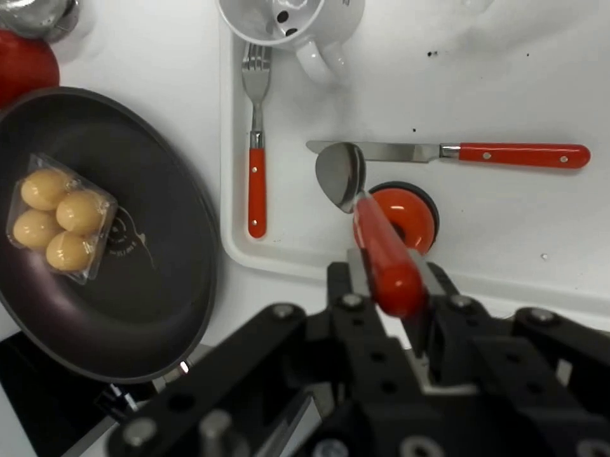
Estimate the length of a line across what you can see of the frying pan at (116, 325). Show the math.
Real size ≈ 30.9 cm
Opposite edges: (0, 113), (187, 354)
Size in pixels = √((187 - 0)² + (354 - 113)²) = 305 px
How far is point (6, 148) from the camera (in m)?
0.50
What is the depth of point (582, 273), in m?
0.36
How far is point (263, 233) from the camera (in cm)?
45.3
